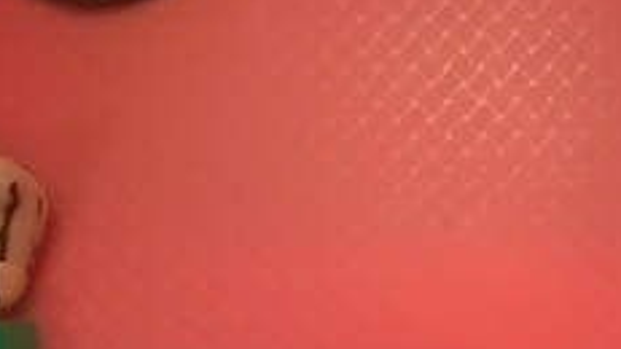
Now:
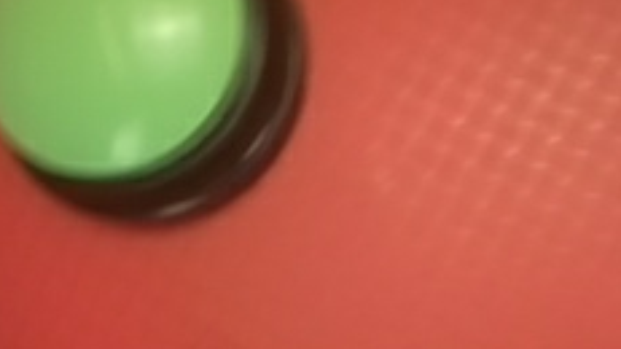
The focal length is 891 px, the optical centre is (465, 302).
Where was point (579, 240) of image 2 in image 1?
[391, 99]
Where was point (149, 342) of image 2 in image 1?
[41, 95]
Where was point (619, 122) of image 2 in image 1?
[445, 19]
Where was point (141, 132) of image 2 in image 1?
out of view
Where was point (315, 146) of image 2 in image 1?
out of view
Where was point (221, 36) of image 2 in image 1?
out of view
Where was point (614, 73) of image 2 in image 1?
out of view
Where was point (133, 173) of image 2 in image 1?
out of view
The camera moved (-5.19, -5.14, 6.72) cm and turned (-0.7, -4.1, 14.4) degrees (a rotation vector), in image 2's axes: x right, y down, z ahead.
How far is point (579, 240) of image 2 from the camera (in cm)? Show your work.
In image 1: (391, 99)
Lens distortion: small
With the camera's turn undone = (391, 99) rotated by (0.7, 4.1, -14.4) degrees = (405, 106)
Shift in x = 405 - 579 = -174 px
Pixels from centre = 405 - 465 = -60 px
Depth = (focal length · move right - pixels from centre · move ahead) / shift = (891 · (-5.19) - (-60) · 6.72) / (-174) = (-4624.29 - (-403.2)) / (-174) = -4221.09 / (-174) = 24.3 cm
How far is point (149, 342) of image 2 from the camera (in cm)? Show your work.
In image 1: (41, 95)
Lens distortion: too large to triangulate
Depth ≈ 25.1 cm
